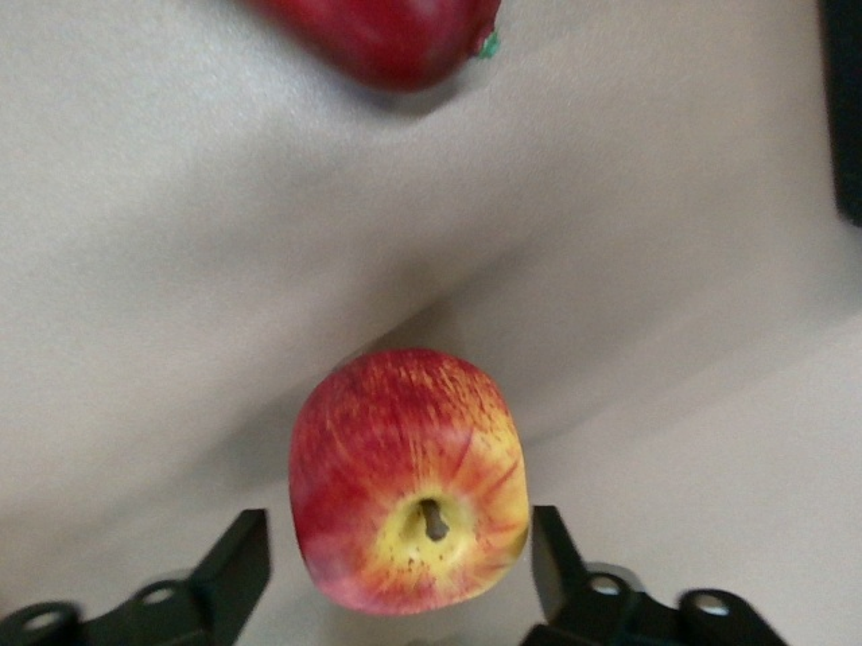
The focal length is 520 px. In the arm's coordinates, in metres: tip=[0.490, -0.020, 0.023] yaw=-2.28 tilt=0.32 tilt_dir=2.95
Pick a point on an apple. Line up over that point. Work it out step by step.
Apple: at (407, 479)
Spot straight below the gripper: (402, 526)
Error right in the image ≈ 0.000 m
Error up in the image ≈ 0.038 m
Image right, in the arm's axes = (cos(yaw), sin(yaw)) = (cos(-2.28), sin(-2.28)) = (-0.651, -0.759)
Image up, in the arm's axes = (-sin(yaw), cos(yaw)) = (0.759, -0.651)
Move = error right · image right + error up · image up = 0.000 · (-0.651, -0.759) + 0.038 · (0.759, -0.651) = (0.029, -0.025) m
Target = tip + move = (0.490, -0.020) + (0.029, -0.025) = (0.519, -0.045) m
Distance to move = √(0.029² + (-0.025)²) = 0.038 m
Lined up before moving (within 0.02 m)? 0.038 ≥ 0.02, so no
